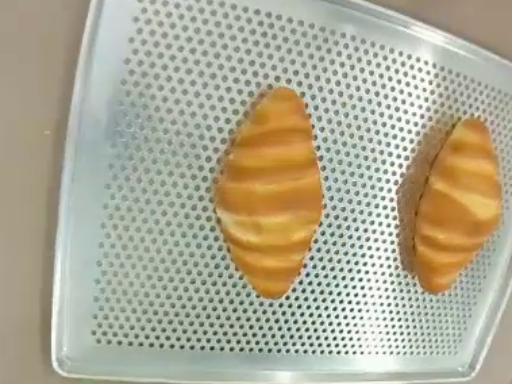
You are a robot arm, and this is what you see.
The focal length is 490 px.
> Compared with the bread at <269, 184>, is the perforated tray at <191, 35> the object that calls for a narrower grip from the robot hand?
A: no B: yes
A
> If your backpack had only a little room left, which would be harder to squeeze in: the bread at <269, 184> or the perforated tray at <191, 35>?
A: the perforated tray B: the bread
A
